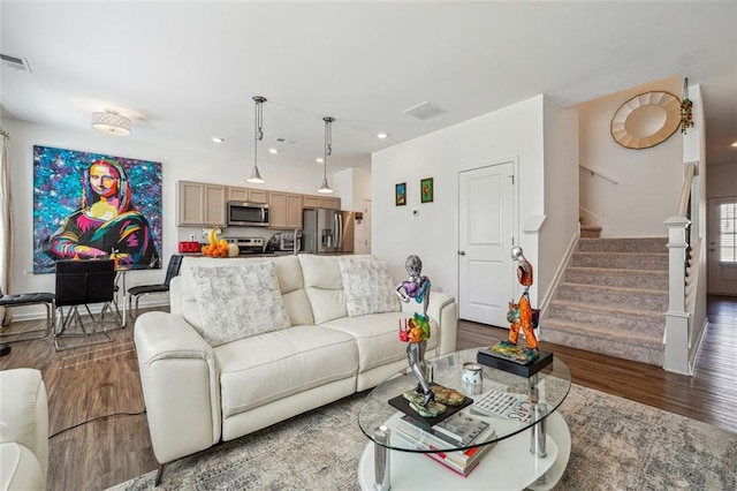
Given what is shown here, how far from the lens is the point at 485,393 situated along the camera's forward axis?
1468 millimetres

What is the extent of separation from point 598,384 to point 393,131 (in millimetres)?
3722

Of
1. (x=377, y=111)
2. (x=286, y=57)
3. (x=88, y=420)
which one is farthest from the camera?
(x=377, y=111)

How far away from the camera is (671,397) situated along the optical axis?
215 cm

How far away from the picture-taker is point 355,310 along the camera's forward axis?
2.57 m

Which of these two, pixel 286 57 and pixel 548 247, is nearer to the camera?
pixel 286 57

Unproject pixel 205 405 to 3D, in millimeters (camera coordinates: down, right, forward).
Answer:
(718, -734, 1450)

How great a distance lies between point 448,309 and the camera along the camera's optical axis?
2.54 m

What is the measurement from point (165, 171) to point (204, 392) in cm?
504

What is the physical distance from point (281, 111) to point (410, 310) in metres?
2.89

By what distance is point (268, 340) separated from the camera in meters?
1.90

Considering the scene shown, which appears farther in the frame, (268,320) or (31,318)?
(31,318)

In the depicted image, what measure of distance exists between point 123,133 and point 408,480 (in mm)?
4713

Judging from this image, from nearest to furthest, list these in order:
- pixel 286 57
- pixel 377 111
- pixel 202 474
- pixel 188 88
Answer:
pixel 202 474 < pixel 286 57 < pixel 188 88 < pixel 377 111

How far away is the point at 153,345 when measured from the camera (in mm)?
1418

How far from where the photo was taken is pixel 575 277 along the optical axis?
12.6 ft

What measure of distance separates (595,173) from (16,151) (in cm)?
817

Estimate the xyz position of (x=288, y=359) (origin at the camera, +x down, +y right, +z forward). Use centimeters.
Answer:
(60, -43, 171)

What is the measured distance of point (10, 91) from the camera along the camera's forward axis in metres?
3.41

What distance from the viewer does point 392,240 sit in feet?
17.5

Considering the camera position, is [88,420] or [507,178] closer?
[88,420]

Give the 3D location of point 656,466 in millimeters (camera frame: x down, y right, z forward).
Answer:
(1015, 1327, 1481)

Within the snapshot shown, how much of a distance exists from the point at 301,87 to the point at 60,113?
10.4ft
